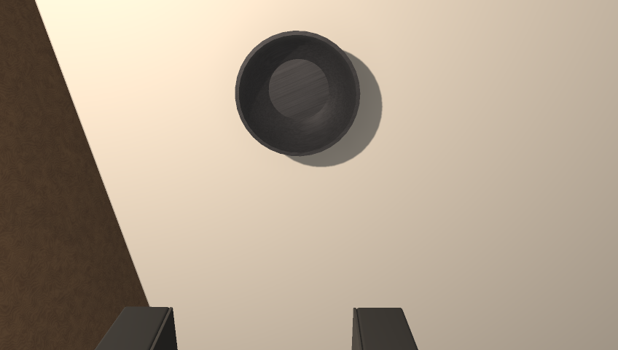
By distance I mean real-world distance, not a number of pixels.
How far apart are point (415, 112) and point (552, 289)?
226mm

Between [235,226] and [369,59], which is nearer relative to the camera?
[369,59]

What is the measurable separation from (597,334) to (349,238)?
0.274 m

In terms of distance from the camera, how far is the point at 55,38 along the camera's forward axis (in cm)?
38.6

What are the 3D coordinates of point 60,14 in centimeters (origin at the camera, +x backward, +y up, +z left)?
(-38.1, 12.9, 20.1)

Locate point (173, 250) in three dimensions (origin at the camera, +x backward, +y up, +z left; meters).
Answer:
(-0.447, -0.072, 0.129)

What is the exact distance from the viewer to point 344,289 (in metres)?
0.459

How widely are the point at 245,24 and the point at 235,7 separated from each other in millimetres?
15

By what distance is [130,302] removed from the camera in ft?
3.506

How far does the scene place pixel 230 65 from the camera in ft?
1.288

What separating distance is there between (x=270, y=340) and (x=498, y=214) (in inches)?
10.06

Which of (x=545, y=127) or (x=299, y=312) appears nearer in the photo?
(x=545, y=127)

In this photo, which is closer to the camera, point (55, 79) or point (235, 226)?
point (235, 226)

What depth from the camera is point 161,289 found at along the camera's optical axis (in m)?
0.461

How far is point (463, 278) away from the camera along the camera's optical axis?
1.491ft

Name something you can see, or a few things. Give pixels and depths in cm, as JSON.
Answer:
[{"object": "bowl", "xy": [297, 93], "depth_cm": 39.5}]

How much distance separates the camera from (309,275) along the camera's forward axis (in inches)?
17.91

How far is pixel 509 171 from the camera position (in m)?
0.420
